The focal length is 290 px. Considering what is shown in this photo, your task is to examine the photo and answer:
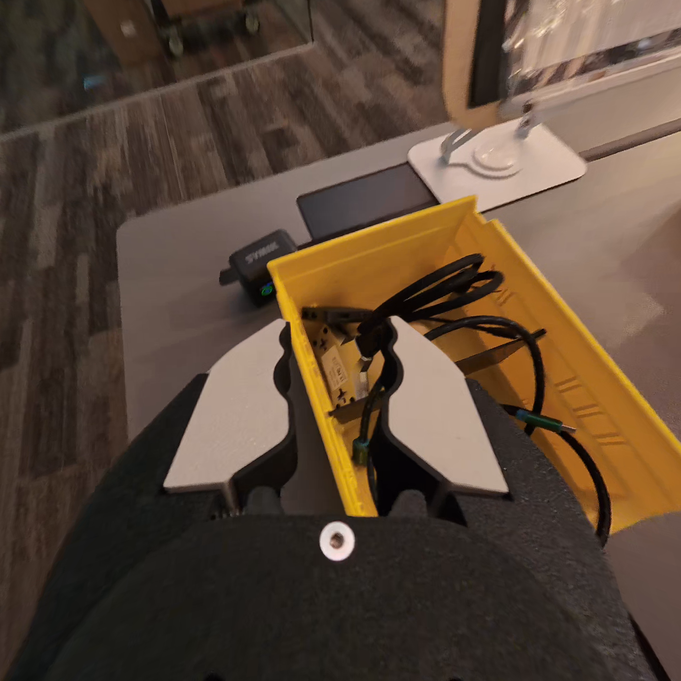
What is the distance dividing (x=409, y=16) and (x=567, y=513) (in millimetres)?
3246

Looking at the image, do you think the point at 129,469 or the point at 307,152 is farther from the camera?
the point at 307,152

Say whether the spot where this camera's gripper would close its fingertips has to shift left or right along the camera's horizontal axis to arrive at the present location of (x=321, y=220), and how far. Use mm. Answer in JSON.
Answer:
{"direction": "left", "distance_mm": 27}

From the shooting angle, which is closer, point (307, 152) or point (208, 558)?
point (208, 558)

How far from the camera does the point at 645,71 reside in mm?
279

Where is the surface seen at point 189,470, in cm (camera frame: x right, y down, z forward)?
(-3.4, 2.9, 6.4)

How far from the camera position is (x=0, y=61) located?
237.1cm

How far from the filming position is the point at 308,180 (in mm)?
451

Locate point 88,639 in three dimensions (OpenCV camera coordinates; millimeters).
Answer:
(-34, 41, 39)

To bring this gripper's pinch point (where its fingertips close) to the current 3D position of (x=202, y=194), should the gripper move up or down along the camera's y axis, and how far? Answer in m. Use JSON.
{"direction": "up", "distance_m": 0.766}

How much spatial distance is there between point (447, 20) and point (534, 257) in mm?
262

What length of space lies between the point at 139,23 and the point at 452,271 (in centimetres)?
317.5

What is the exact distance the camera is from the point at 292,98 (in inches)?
71.72

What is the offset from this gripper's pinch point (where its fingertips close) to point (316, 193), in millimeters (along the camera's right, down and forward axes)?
(-36, -216, 293)

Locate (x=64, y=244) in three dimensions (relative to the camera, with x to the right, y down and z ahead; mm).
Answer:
(-1410, -488, 1459)

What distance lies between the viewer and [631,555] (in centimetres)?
24.0

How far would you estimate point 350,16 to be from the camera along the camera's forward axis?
220.6 centimetres

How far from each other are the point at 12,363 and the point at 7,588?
82.6 centimetres

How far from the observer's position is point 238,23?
2303 millimetres

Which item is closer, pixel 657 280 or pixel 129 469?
pixel 129 469

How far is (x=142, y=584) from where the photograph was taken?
0.144 ft

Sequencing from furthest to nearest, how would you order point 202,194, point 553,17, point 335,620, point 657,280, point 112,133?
point 112,133 → point 202,194 → point 657,280 → point 553,17 → point 335,620

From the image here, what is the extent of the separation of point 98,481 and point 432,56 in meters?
2.919

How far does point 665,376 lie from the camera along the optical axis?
298 mm

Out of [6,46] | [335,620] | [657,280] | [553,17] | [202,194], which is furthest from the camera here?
[6,46]

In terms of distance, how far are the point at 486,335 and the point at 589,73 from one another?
0.878ft

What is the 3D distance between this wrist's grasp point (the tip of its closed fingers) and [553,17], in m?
0.334
